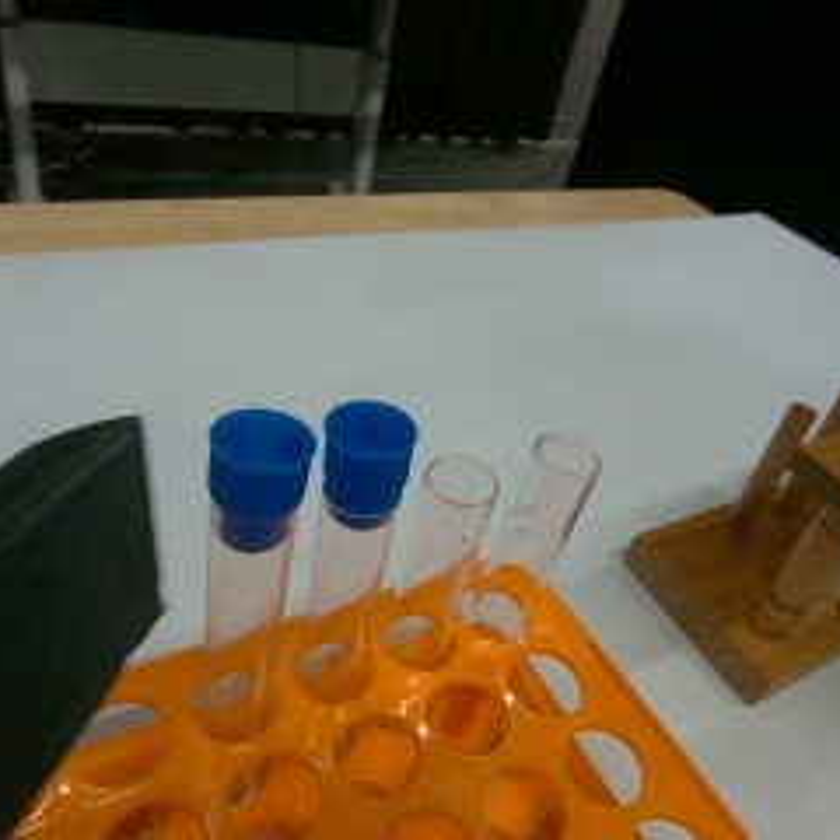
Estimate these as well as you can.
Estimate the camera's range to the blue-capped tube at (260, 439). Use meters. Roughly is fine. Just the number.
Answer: 0.12
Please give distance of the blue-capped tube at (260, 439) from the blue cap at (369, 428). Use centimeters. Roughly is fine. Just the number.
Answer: 2
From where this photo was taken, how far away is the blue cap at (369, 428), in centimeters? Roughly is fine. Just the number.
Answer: 14
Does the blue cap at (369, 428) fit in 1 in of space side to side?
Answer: yes
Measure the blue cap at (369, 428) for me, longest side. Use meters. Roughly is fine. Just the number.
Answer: 0.02
